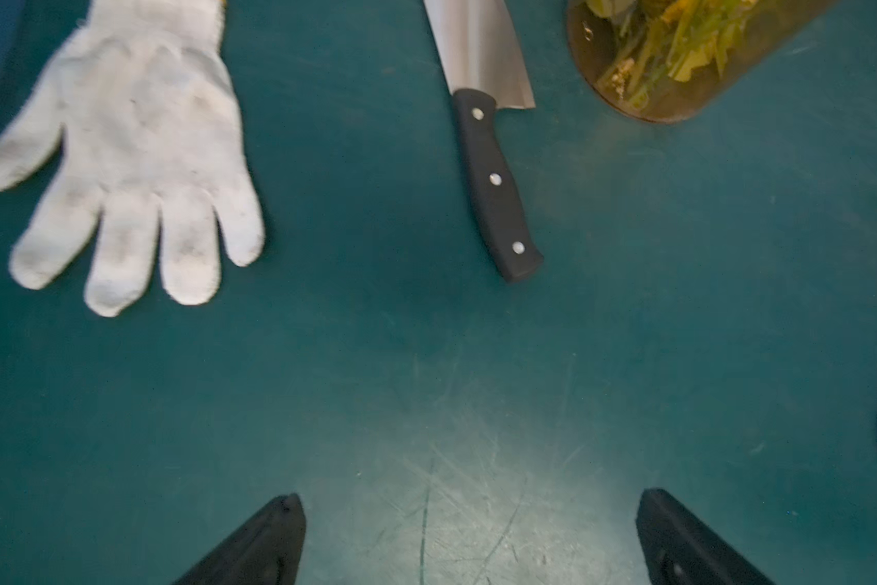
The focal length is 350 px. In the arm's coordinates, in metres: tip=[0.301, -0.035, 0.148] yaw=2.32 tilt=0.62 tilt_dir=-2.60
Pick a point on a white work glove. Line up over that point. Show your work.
White work glove: at (135, 92)
Spot straight below the gripper: (443, 404)
Offset right in the image ≈ -0.199 m
Offset up in the image ≈ 0.188 m
Image right, in the arm's axes = (cos(yaw), sin(yaw)) = (cos(2.32), sin(2.32)) = (-0.681, 0.732)
Image up, in the arm's axes = (-sin(yaw), cos(yaw)) = (-0.732, -0.681)
Move = offset right × image right + offset up × image up = -0.199 × (-0.681, 0.732) + 0.188 × (-0.732, -0.681) = (-0.002, -0.274) m
Goal = tip + move = (0.301, -0.035) + (-0.002, -0.274) = (0.299, -0.309) m
Distance to move = √((-0.002)² + (-0.274)²) = 0.274 m
Lined up before the move (within 0.02 m)? 0.274 ≥ 0.02, so no
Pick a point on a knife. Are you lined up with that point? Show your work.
Knife: at (480, 53)
Spot straight below the gripper: (443, 404)
Offset right in the image ≈ 0.026 m
Offset up in the image ≈ 0.241 m
Image right, in the arm's axes = (cos(yaw), sin(yaw)) = (cos(2.32), sin(2.32)) = (-0.681, 0.732)
Image up, in the arm's axes = (-sin(yaw), cos(yaw)) = (-0.732, -0.681)
Move = offset right × image right + offset up × image up = 0.026 × (-0.681, 0.732) + 0.241 × (-0.732, -0.681) = (-0.194, -0.145) m
Goal = tip + move = (0.301, -0.035) + (-0.194, -0.145) = (0.107, -0.180) m
Distance to move = √((-0.194)² + (-0.145)²) = 0.242 m
Lined up (within 0.02 m)? 0.242 ≥ 0.02, so no
